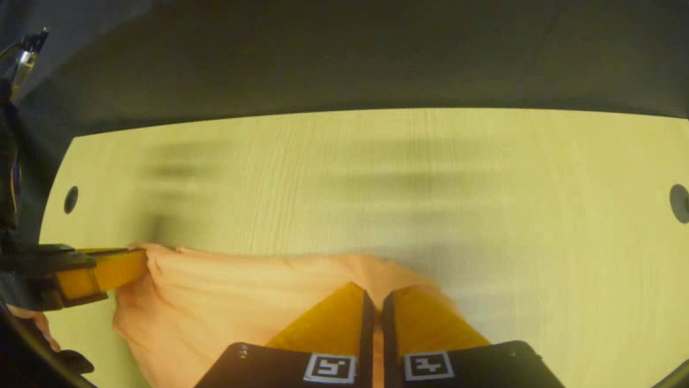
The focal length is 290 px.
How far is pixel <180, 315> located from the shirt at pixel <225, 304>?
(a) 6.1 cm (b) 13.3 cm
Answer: a
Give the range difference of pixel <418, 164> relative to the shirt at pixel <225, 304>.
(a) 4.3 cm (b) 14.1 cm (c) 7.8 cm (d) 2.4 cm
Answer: a
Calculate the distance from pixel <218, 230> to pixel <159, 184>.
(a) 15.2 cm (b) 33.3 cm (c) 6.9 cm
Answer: a
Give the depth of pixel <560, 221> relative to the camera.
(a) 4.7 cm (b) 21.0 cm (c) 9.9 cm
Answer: b
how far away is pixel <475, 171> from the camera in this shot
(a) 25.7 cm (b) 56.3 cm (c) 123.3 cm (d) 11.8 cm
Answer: a
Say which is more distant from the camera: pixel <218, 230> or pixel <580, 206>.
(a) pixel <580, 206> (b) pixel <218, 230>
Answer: b
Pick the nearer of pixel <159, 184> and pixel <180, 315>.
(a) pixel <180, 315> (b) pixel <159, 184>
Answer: a
